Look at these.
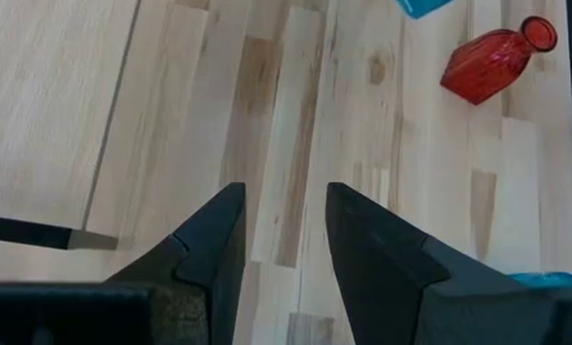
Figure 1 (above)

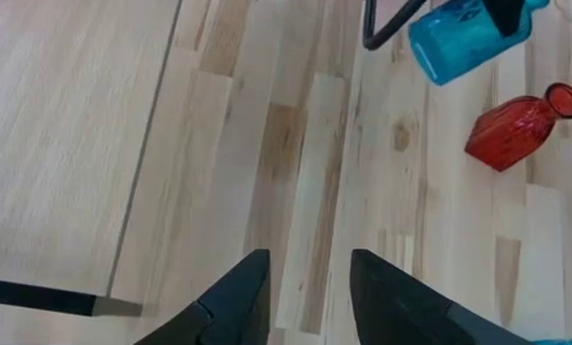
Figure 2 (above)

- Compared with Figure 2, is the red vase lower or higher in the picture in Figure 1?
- higher
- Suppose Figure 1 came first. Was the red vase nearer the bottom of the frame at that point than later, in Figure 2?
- no
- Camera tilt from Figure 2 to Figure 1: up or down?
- down
